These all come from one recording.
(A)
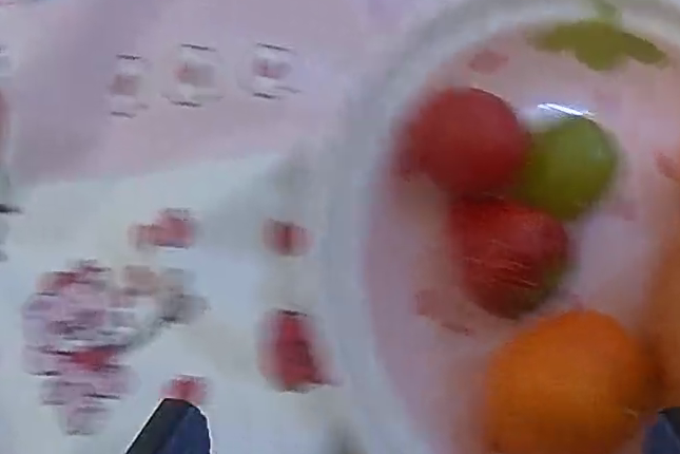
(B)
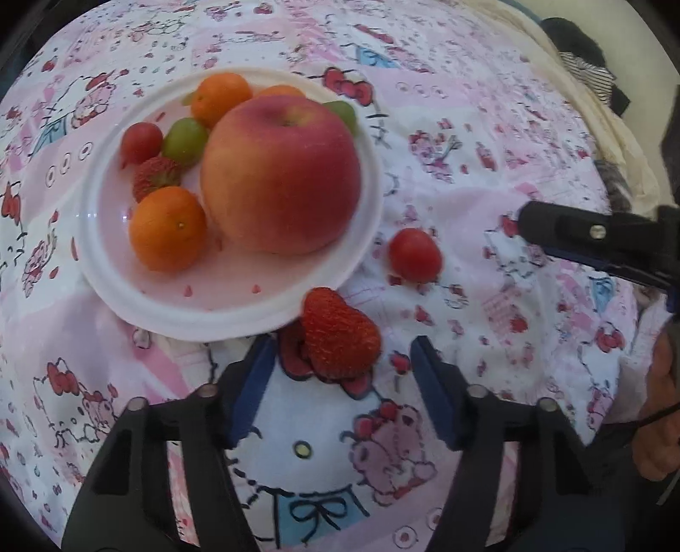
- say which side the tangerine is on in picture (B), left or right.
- Left
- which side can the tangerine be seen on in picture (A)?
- Right
